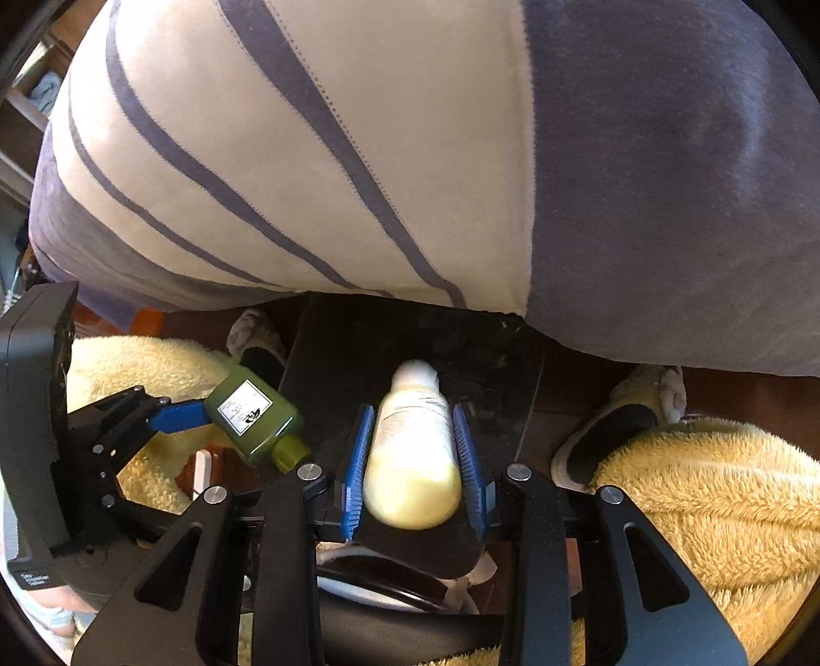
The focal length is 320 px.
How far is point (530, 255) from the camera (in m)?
0.103
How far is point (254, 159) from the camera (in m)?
0.070
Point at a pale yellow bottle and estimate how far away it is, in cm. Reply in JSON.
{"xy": [411, 475], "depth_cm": 8.4}
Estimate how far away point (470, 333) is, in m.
0.217
